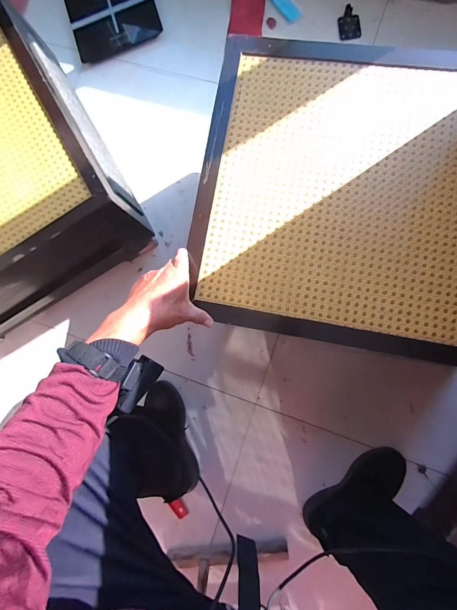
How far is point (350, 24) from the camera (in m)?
0.800
